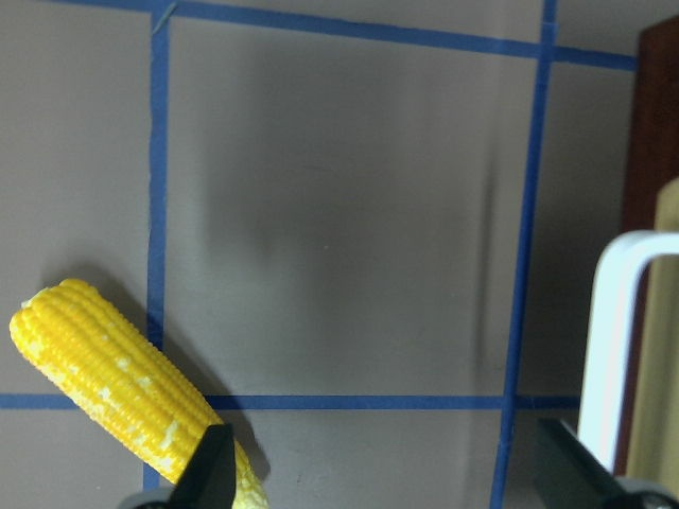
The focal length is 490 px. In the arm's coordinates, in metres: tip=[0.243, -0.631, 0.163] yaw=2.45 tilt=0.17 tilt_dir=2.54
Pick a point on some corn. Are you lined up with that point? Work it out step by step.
Corn: pixel (117, 393)
Spot straight below the gripper: (320, 321)
Gap right in the image: about -0.114 m
Gap up in the image: about -0.021 m
Image right, in the arm's axes = (cos(yaw), sin(yaw)) = (cos(2.45), sin(2.45)) = (-0.770, 0.638)
Image up, in the arm's axes = (-sin(yaw), cos(yaw)) = (-0.638, -0.770)
Move = gap right * image right + gap up * image up = -0.114 * (-0.770, 0.638) + (-0.021) * (-0.638, -0.770) = (0.101, -0.057) m
New position = tip + move = (0.243, -0.631) + (0.101, -0.057) = (0.344, -0.688) m
Length of the move = sqrt(0.101^2 + (-0.057)^2) = 0.116 m
Lined up (within 0.02 m)? 0.116 >= 0.02, so no
